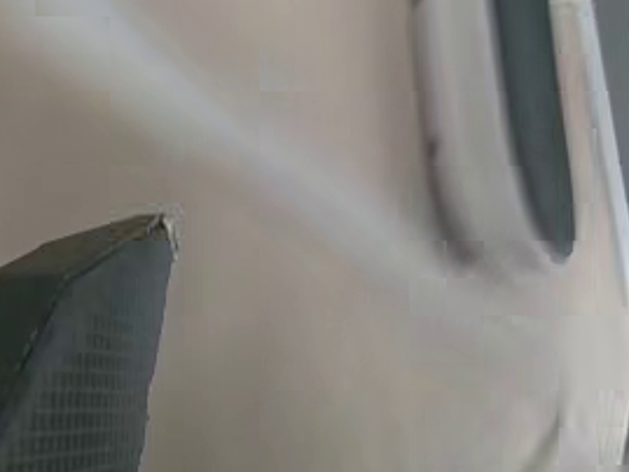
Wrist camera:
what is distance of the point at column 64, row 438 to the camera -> 7.4 centimeters
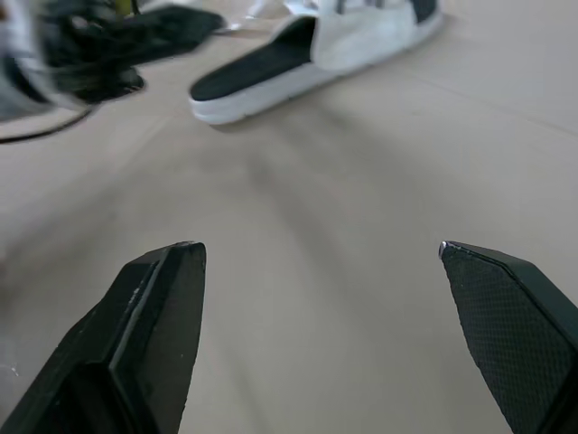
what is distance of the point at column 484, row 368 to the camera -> 8.0 centimeters
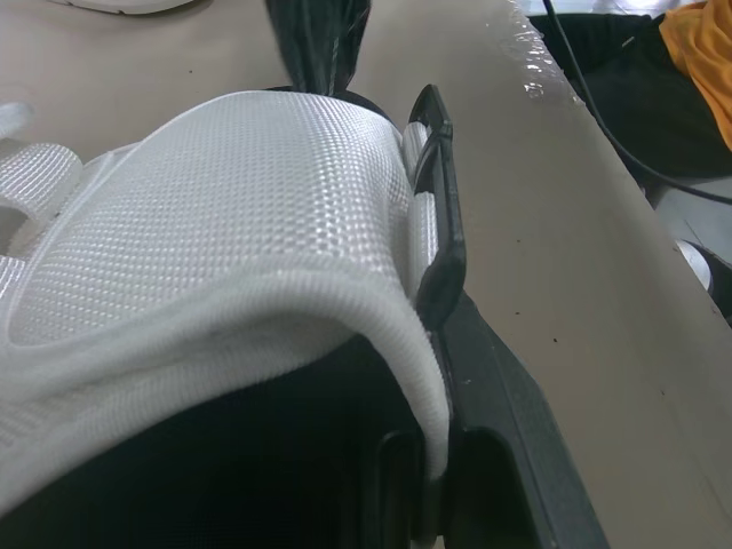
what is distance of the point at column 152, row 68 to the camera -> 23.2 centimeters
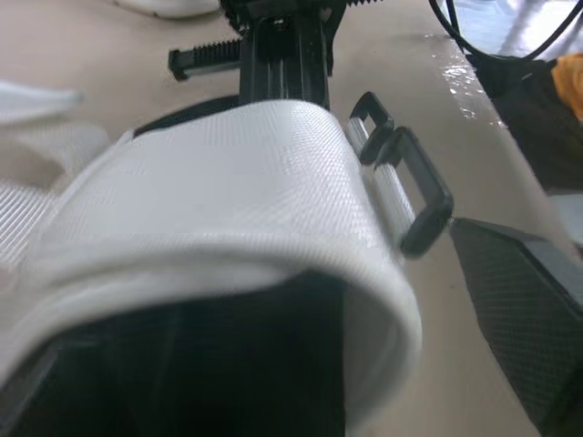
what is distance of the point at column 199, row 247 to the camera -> 5.7 centimeters
